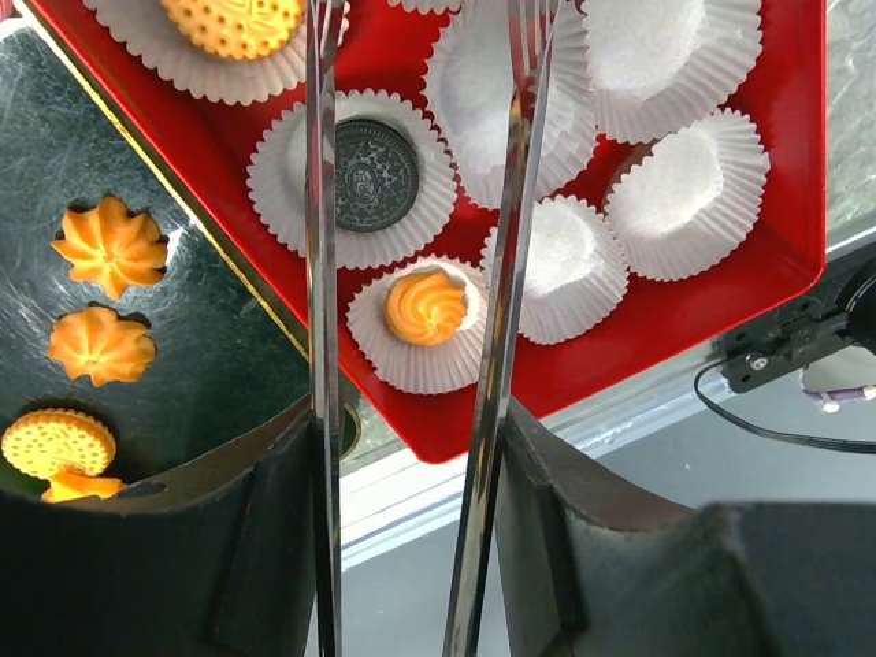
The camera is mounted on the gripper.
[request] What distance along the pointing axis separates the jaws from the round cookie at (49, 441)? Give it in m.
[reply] Approximately 0.044 metres.
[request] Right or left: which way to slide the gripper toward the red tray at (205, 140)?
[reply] Left.
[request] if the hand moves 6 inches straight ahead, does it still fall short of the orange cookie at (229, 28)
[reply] No.
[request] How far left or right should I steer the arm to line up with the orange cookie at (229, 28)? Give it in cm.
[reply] 6.6 centimetres left.
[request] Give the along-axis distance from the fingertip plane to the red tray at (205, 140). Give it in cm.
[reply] Approximately 8.8 centimetres.
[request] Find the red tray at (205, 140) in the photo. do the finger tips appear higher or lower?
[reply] Lower.
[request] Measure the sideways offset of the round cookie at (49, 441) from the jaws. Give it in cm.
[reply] 19.0 centimetres left.
